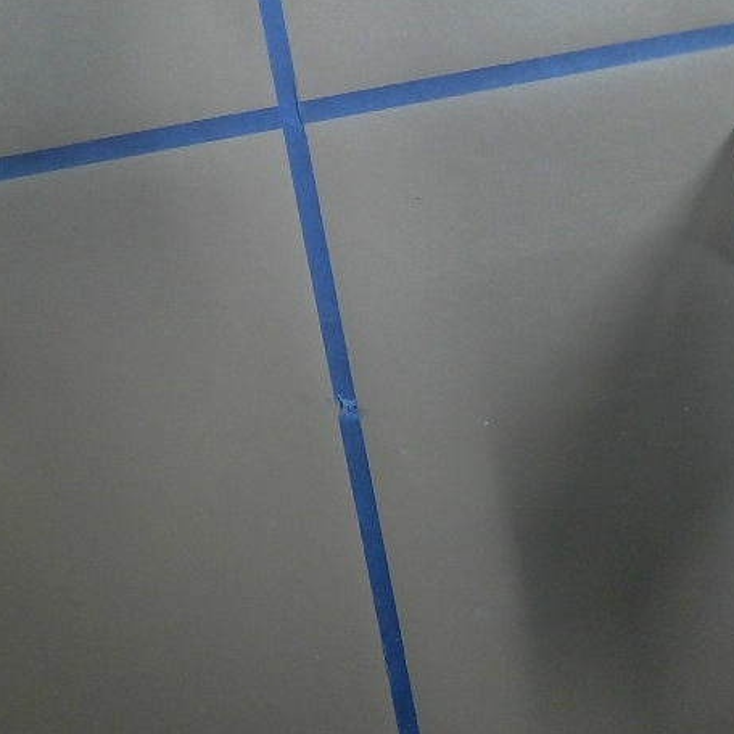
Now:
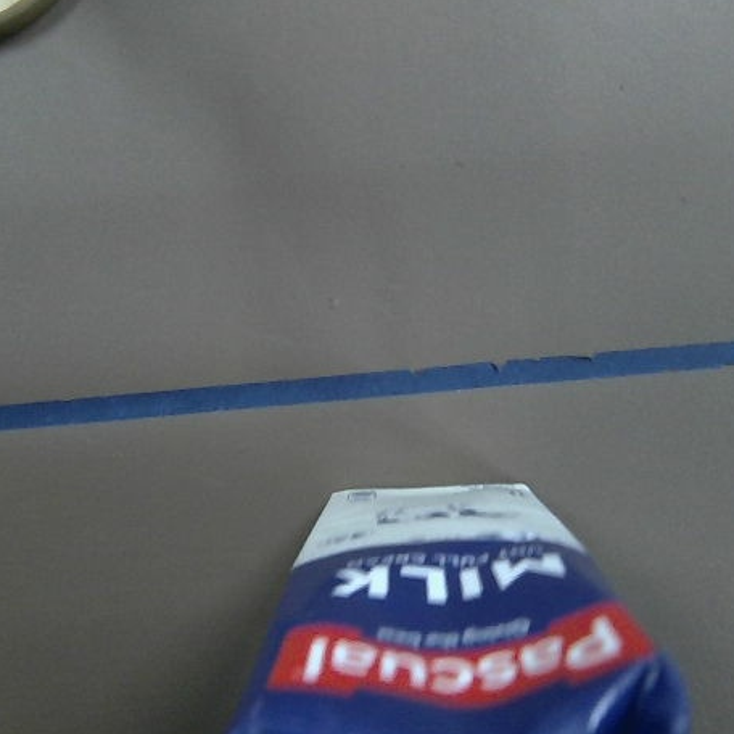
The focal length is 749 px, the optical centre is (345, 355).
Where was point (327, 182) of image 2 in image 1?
out of view
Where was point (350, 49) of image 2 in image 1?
out of view
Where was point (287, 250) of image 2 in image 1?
out of view
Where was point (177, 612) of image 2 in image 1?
[616, 237]
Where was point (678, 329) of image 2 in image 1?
out of view
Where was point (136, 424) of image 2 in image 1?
[569, 79]
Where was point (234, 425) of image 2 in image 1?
[652, 73]
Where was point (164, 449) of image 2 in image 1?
[595, 99]
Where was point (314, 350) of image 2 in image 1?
[714, 1]
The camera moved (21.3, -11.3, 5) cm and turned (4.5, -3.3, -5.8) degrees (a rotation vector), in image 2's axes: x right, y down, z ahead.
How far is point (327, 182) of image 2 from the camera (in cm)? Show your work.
Match in image 1: out of view, so can't triangulate
Estimated depth ≈ 28.8 cm
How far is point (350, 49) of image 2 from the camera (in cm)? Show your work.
Match in image 1: out of view, so can't triangulate
Estimated depth ≈ 28.8 cm
